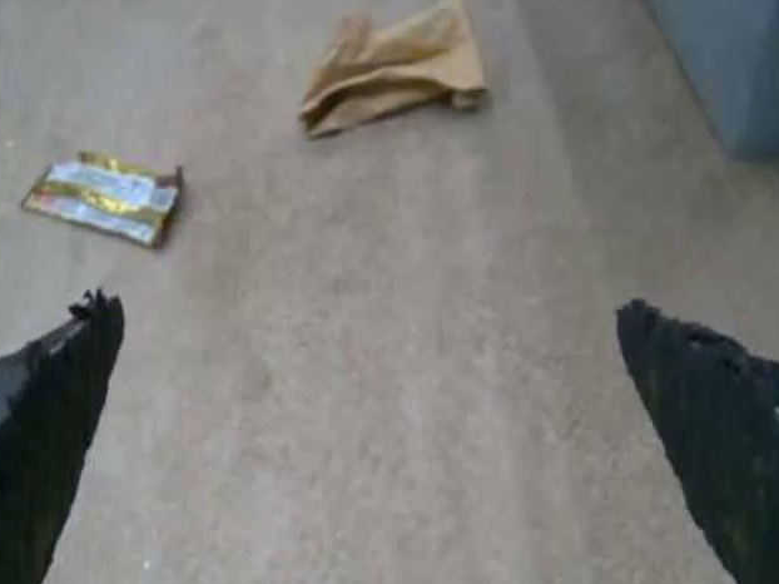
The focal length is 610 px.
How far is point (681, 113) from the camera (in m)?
0.534
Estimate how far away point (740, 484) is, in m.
0.090
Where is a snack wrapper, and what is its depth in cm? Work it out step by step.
Location: (104, 197)
Edges: (92, 229), (114, 158)
Apparent span = sqrt((114 - 92)^2 + (229 - 158)^2) = 74 px
True span: about 7.5 cm
Distance from the camera = focal length * true span / apparent span = 610 * 7.5 / 74 = 61.8 cm
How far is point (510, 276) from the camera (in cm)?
47.9
